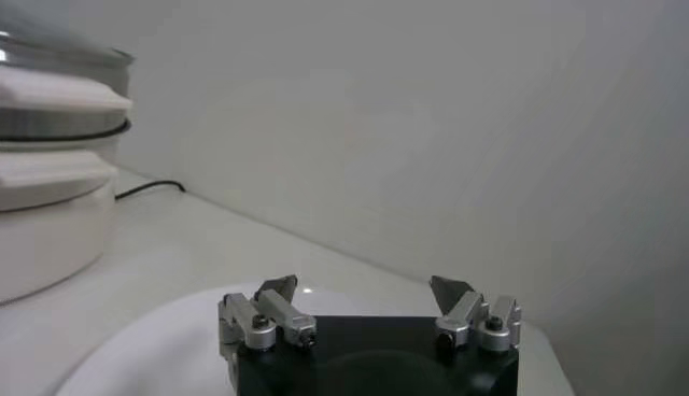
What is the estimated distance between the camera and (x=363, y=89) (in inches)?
20.28

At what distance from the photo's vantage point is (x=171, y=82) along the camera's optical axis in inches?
23.83

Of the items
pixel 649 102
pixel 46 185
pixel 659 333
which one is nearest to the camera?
pixel 46 185

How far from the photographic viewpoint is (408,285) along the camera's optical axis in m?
0.541

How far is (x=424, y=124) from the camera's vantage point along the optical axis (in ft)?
1.644

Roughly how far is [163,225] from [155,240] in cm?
4.8

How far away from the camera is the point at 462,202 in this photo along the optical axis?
0.512 m

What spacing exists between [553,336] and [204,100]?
0.668 m

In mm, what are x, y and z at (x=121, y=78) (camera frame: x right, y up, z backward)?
(-221, 118, -340)

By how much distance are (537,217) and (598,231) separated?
0.254 ft

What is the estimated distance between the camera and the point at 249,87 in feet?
1.858

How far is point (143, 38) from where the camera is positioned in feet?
1.985

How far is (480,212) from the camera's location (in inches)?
20.00

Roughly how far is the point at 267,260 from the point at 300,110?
23.5cm

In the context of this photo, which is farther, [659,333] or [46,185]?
[659,333]

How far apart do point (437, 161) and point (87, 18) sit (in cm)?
66.8

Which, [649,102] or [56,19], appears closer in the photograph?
[649,102]

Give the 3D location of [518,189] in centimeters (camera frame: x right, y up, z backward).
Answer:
(23.5, 1.3, -48.7)

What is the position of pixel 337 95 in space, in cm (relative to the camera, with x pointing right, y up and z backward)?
(-1.7, 15.6, -52.7)

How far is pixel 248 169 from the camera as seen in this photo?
598mm

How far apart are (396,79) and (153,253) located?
397 mm

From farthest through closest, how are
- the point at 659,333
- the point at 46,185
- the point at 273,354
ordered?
the point at 659,333, the point at 46,185, the point at 273,354

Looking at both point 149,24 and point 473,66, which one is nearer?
point 473,66
